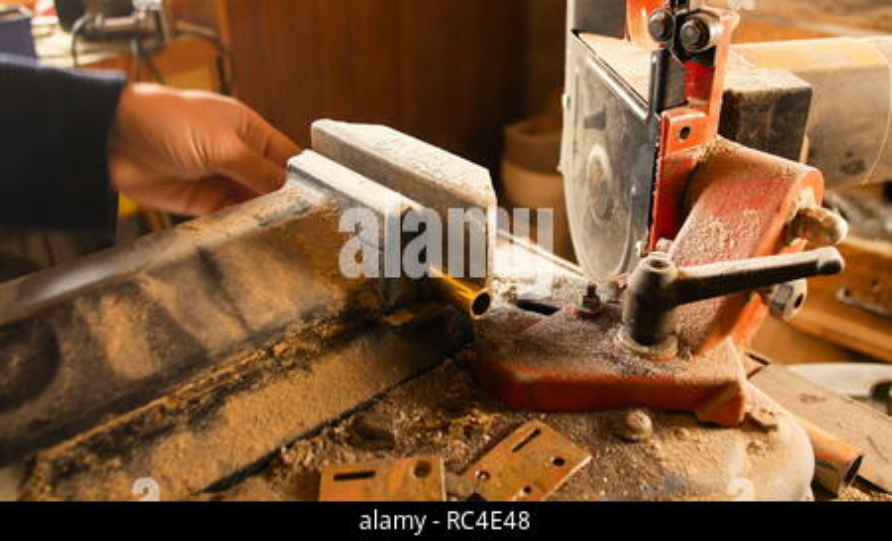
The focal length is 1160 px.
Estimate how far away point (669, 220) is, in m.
0.715
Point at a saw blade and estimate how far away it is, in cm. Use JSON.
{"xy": [609, 171], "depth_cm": 77.6}
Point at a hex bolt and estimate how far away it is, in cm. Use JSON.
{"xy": [819, 226], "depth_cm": 64.9}
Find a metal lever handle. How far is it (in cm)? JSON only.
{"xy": [704, 286], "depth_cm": 62.2}
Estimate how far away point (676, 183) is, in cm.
70.5
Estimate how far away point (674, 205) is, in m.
0.711
